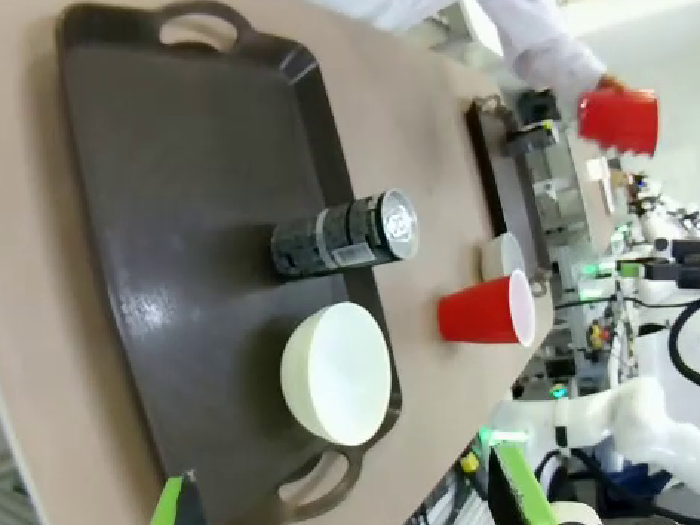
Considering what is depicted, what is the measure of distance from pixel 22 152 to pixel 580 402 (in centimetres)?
114.4

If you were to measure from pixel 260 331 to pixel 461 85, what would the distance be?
747mm

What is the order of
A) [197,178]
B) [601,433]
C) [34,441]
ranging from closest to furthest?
[34,441] < [197,178] < [601,433]

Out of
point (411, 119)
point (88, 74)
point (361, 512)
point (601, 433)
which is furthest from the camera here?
point (601, 433)

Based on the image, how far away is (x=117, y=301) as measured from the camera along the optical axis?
310mm

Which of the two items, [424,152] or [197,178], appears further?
[424,152]

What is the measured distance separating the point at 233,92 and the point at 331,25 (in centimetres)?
23.5

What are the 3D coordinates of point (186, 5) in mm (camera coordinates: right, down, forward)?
(-121, -195, 361)

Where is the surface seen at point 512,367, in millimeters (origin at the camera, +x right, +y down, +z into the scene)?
(295, 188, 934)

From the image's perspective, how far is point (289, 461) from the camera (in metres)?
0.41

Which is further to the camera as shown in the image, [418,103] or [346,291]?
[418,103]

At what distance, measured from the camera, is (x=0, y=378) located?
9.48 inches

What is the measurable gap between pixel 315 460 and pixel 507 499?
34.2 centimetres

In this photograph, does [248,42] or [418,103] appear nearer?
[248,42]

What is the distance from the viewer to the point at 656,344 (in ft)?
7.77

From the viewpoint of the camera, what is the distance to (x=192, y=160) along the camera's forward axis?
382 millimetres

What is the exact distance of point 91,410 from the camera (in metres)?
0.28

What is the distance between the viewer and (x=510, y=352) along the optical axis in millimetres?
938

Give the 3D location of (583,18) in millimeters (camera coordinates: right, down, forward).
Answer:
(1864, -1918, 3684)

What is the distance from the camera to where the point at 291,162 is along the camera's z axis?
484mm

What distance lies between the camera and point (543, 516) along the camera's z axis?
10.6cm

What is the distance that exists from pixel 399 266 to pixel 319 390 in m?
0.28

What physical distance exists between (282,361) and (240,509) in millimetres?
124
